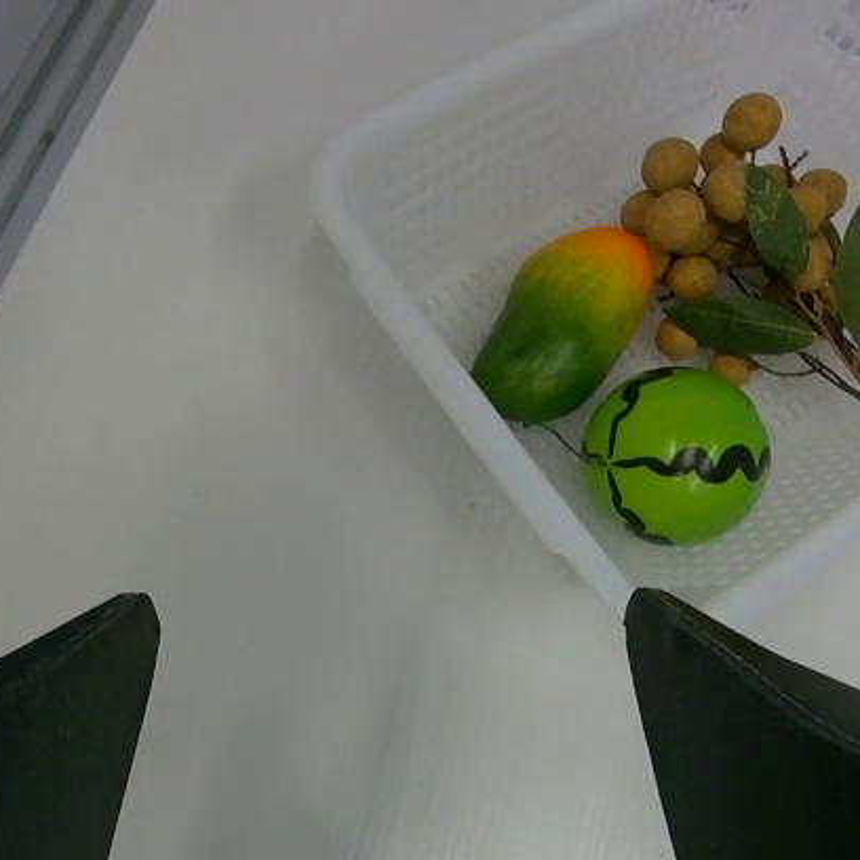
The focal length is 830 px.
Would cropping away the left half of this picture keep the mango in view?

Yes.

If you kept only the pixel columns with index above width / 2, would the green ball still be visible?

Yes.

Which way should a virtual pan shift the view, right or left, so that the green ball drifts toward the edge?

Left.

